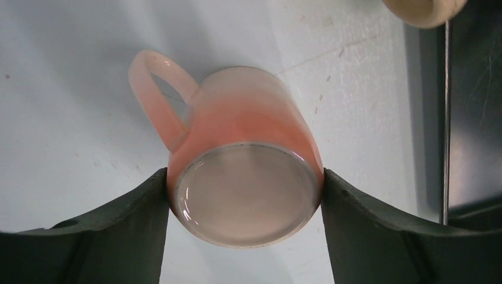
Compute the distance between the fingertips and the glossy orange ceramic mug seen at column 246, row 176.
Answer: Distance is 1.3 inches.
